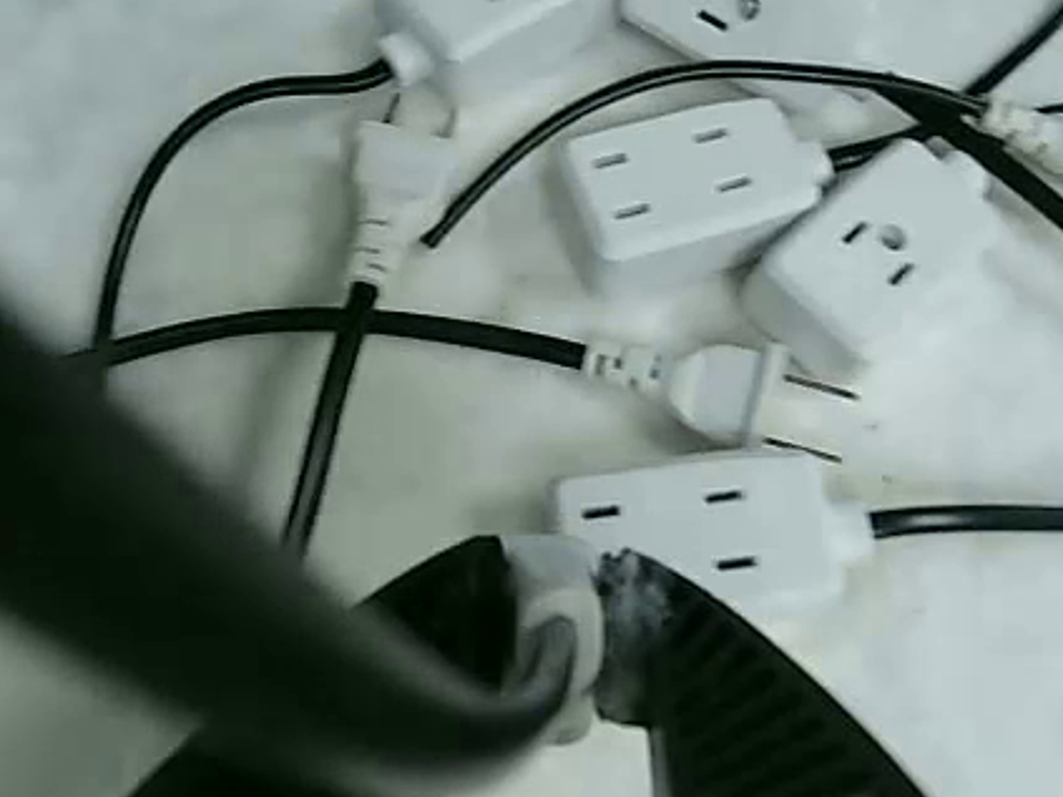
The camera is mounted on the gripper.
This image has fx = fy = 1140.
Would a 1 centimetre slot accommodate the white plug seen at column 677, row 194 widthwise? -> No
